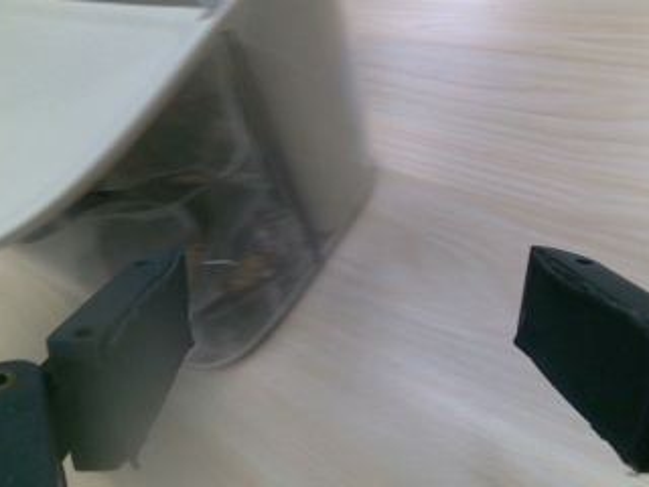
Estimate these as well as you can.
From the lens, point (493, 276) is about 18.4 cm away.
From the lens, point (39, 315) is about 23.1 cm away.
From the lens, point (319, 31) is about 14.9 cm away.
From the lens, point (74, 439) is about 6.4 cm away.
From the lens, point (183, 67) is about 10.7 cm away.
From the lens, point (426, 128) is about 24.5 cm away.
